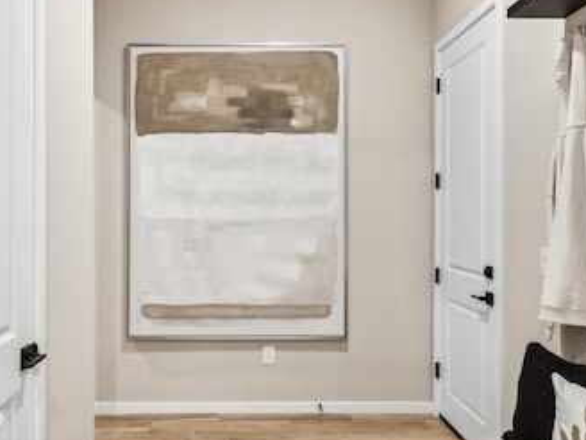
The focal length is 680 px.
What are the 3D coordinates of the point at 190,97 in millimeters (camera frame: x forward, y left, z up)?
(4106, 623, 739)

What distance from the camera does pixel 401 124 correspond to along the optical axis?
424 cm

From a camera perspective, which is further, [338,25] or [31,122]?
[338,25]

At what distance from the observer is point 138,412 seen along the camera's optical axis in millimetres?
4147

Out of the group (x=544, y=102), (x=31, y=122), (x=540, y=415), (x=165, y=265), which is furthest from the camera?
(x=165, y=265)

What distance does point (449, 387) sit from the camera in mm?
4001

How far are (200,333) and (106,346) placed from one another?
580 millimetres

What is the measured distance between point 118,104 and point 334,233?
5.02 ft

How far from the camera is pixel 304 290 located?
419cm

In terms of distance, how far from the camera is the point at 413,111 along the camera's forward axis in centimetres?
424

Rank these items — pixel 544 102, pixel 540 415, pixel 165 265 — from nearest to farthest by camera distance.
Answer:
pixel 540 415 → pixel 544 102 → pixel 165 265

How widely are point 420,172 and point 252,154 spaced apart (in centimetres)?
104

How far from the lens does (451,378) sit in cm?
397

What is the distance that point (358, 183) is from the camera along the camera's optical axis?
4226mm

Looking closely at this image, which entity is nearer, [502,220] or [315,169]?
[502,220]

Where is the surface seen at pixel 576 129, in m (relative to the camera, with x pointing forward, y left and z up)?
(2.29, -0.93, 0.30)

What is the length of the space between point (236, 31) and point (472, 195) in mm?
1719

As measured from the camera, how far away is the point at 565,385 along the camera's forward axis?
2078 millimetres

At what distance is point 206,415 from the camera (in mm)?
4144

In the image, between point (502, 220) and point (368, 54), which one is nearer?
point (502, 220)

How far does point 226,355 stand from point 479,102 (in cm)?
208

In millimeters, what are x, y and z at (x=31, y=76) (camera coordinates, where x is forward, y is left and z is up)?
(1926, 749, 411)

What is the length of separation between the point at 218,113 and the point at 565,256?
241 centimetres
